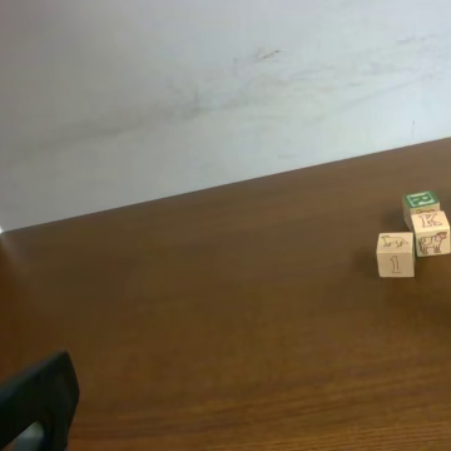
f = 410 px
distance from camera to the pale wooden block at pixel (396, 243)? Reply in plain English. Depth: 357 mm.
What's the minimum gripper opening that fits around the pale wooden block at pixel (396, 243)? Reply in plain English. Close to 31 mm.
